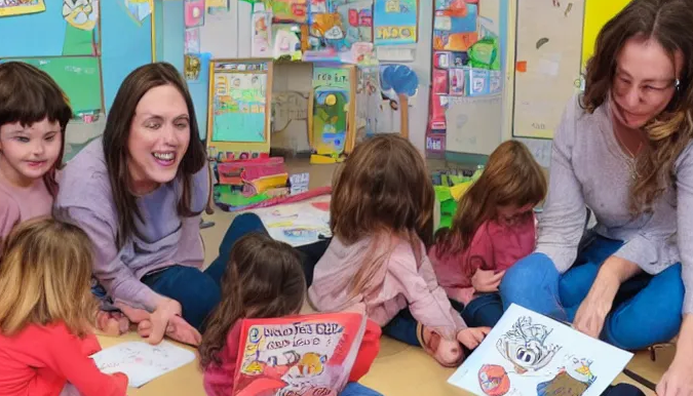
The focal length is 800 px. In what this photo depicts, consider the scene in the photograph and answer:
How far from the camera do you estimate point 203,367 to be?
5.67ft

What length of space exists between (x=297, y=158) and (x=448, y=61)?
43.8 inches

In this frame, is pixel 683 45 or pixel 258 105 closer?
pixel 683 45

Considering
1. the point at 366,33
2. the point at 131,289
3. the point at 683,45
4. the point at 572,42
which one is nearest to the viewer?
the point at 683,45

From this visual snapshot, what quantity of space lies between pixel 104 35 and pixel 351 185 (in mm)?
2064

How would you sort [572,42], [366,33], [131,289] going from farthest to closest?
1. [366,33]
2. [572,42]
3. [131,289]

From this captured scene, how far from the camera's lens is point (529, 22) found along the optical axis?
153 inches

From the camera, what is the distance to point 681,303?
1890 mm

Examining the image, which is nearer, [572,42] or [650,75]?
[650,75]

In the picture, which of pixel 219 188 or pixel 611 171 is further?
pixel 219 188

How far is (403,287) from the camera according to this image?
2.06 meters

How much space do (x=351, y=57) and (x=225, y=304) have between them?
333cm

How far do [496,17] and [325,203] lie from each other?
1406 millimetres

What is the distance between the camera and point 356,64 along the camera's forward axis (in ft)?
15.8

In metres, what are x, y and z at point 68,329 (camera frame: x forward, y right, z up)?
(1.49, -0.53, -0.25)

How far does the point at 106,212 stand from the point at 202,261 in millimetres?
427

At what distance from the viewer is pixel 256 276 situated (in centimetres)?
162

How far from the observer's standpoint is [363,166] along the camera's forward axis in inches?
79.9

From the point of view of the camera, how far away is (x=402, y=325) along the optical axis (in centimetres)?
221

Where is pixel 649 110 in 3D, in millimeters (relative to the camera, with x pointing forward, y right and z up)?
(1863, 692, 200)

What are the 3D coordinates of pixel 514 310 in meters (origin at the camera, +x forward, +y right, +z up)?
(1.94, 0.40, -0.27)

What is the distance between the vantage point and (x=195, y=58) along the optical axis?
4.04 m

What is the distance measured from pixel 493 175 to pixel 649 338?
61 cm
